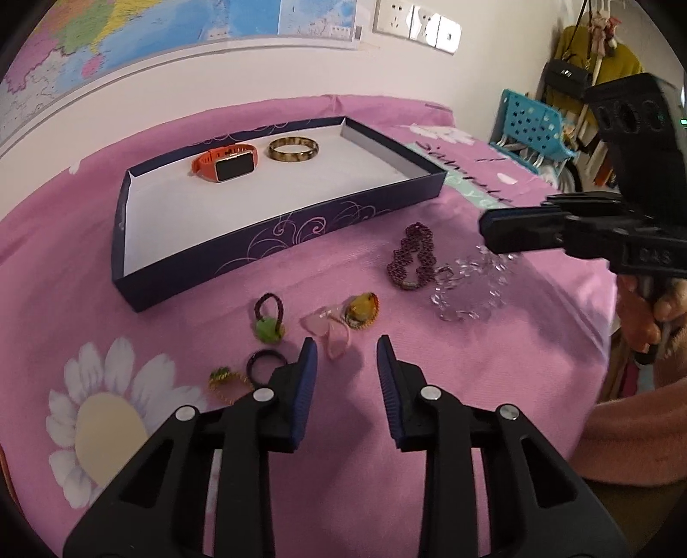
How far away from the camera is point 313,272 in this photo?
17.4 centimetres

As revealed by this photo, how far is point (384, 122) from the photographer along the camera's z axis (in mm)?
462

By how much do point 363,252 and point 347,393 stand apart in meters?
0.104

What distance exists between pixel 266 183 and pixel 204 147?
10.3 centimetres

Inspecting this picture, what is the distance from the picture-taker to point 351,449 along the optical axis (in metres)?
0.106

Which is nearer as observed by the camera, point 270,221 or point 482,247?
point 270,221

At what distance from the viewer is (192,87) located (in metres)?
0.252

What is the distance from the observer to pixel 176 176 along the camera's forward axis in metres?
0.238

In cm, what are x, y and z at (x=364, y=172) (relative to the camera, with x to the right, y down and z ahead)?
(2.1, -11.5, 27.5)

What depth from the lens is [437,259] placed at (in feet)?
0.646

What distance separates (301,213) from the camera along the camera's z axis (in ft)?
0.552

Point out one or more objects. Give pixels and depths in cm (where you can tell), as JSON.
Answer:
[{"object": "pink cloth", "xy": [507, 386], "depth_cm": 13.2}, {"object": "dark blue tray", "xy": [301, 234], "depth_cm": 18.3}, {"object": "gold bangle", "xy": [294, 149]}, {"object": "purple beaded bracelet", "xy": [410, 258]}, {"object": "orange watch", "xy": [226, 162], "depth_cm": 22.4}, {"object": "clear bead bracelet", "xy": [468, 292]}]

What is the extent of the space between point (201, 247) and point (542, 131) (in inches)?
37.41

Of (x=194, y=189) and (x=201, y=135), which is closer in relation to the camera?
(x=194, y=189)

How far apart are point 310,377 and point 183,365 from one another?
0.257 ft

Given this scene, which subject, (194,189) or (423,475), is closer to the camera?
(423,475)

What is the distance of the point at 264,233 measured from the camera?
162 millimetres

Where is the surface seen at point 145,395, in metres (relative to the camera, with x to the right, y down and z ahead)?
(-0.109, 0.065, 0.102)
